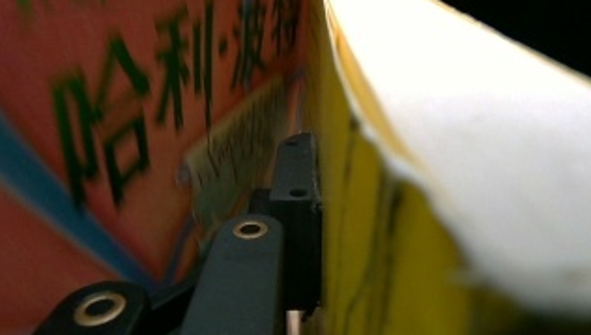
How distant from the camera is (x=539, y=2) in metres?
0.993

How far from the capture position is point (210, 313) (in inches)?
2.48

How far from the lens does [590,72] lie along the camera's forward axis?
91.7 centimetres

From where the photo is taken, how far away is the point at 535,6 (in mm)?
1004
